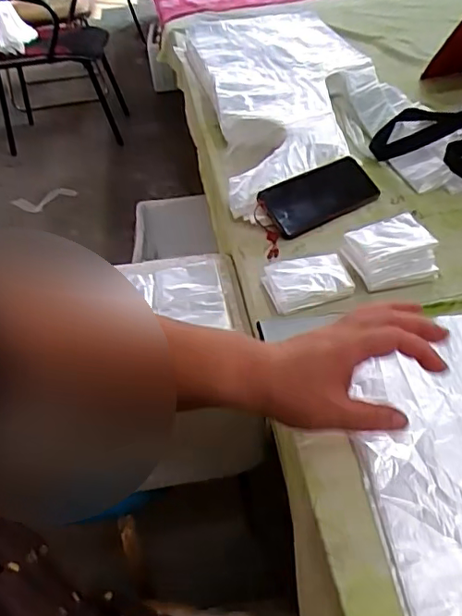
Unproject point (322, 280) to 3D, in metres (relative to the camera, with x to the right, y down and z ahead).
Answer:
(0.102, -0.031, 0.602)

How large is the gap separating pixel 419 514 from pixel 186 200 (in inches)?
54.07

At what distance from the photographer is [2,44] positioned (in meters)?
2.185

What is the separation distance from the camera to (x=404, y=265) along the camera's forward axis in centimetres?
59.8

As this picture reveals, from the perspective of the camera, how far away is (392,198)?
74.5 cm

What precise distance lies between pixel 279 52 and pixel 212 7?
0.658 metres

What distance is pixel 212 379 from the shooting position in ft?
1.392

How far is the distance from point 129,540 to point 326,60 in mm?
959

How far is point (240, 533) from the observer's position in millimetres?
1072

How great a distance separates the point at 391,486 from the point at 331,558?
2.90 inches

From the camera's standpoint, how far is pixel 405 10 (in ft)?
4.715

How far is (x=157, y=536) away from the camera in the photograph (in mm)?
1062

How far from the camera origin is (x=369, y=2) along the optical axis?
61.78 inches

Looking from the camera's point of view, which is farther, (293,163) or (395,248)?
(293,163)

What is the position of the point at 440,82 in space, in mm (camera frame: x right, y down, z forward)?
(414, -445, 1048)

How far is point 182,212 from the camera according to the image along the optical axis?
1686 mm

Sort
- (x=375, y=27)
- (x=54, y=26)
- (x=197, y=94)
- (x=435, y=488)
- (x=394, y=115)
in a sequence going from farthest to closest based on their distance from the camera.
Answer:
(x=54, y=26), (x=375, y=27), (x=197, y=94), (x=394, y=115), (x=435, y=488)

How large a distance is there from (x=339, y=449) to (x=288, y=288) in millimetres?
203

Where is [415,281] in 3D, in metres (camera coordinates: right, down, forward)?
(0.208, -0.030, 0.602)

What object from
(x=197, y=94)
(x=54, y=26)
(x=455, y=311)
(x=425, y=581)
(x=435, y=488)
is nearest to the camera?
(x=425, y=581)

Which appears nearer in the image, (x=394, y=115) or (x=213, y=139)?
(x=394, y=115)

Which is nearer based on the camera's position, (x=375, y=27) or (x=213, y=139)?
(x=213, y=139)

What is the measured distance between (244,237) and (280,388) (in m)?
0.366
